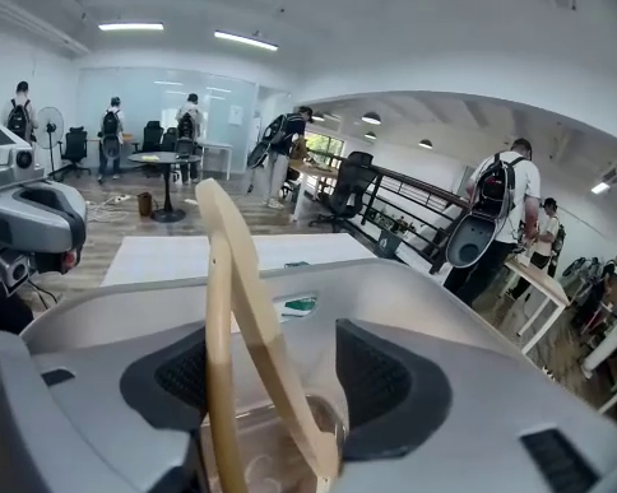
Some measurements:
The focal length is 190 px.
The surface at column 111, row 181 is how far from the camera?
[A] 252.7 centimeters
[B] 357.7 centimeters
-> A
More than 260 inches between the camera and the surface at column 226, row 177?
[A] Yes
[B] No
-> B
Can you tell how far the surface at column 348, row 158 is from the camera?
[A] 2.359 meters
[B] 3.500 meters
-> A
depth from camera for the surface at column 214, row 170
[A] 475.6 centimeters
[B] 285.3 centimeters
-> A
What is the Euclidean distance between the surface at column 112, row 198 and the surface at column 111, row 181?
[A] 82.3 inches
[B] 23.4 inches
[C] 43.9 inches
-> C
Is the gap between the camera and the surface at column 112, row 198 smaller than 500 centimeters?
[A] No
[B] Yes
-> B
